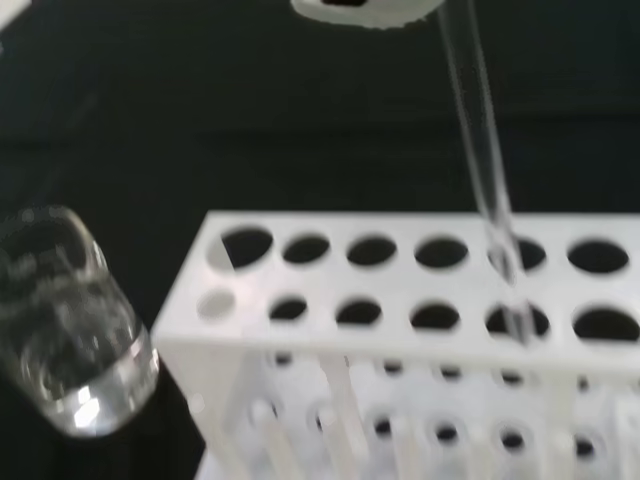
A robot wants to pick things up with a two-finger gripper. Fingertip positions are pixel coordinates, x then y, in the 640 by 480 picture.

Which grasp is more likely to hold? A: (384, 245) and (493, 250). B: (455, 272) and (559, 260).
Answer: B

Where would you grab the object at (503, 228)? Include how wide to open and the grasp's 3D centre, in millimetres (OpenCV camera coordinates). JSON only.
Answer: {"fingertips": [[459, 246], [545, 242]], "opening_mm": 31, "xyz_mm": [69, 1, 238]}

